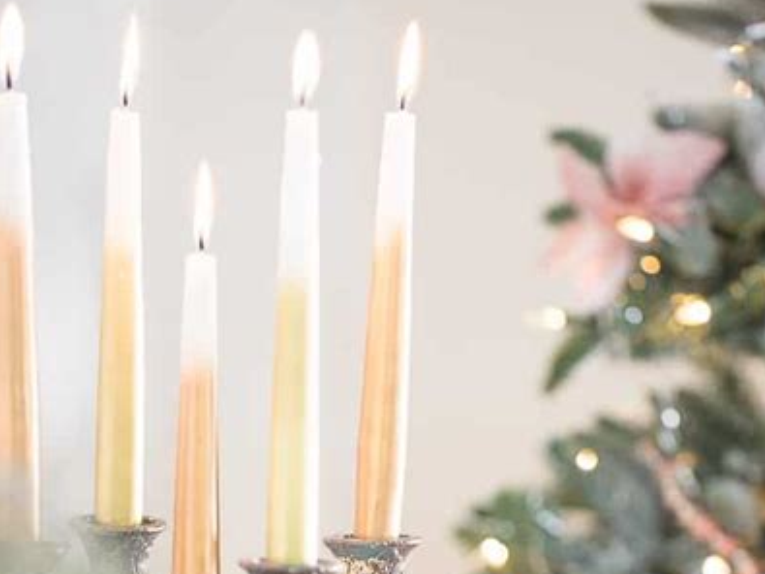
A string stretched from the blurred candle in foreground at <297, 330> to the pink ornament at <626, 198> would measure 0.99m.
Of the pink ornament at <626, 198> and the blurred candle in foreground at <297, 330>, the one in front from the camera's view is the blurred candle in foreground.
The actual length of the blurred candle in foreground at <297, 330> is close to 0.24m.
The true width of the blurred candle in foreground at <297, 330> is 0.02m.
